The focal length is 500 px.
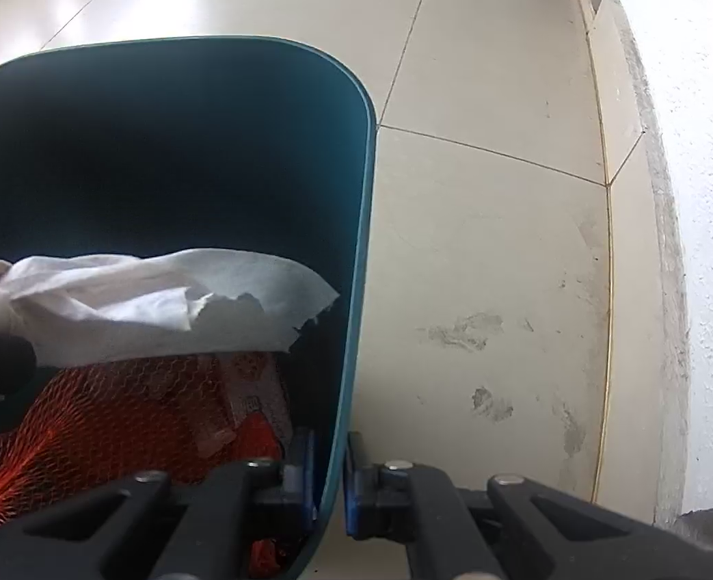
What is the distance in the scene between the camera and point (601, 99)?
2.042 feet

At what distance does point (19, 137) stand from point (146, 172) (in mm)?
72

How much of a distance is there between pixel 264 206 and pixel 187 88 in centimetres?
7.5

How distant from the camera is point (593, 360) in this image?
444mm

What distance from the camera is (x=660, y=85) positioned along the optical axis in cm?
46.8

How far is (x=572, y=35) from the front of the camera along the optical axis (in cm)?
72.1

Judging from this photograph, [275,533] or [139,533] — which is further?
[275,533]

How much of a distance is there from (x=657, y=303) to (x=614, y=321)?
3.25 inches

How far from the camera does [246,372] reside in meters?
0.357

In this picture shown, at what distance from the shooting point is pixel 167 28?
0.681 metres

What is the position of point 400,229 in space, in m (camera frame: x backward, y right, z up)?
(-0.503, 0.045, 0.061)

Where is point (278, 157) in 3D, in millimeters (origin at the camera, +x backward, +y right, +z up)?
(-220, -34, 60)

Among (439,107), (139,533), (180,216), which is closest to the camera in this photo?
(139,533)

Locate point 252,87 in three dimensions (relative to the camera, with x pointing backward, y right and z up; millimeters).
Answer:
(-194, -42, 84)

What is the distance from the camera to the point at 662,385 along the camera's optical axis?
1.093 feet

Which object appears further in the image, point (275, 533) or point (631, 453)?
point (631, 453)

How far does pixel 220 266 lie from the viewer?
163mm

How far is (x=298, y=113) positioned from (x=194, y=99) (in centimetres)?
4.9

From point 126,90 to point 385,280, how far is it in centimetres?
31.4

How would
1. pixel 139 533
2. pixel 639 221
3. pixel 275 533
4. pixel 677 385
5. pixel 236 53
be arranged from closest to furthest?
pixel 139 533 → pixel 275 533 → pixel 236 53 → pixel 677 385 → pixel 639 221

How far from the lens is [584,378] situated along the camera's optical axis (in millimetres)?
434

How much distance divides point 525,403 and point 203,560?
0.405 metres

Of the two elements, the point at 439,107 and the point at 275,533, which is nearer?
the point at 275,533
